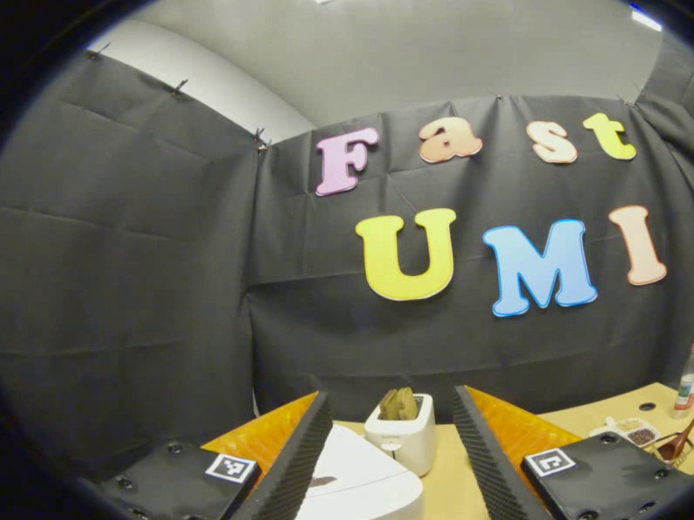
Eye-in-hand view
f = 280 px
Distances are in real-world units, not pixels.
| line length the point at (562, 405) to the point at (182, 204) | 60.2 inches |
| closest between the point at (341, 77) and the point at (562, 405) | the point at (562, 405) |
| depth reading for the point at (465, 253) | 31.6 inches |
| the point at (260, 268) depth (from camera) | 44.2 inches |
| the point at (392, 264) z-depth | 35.2 inches |
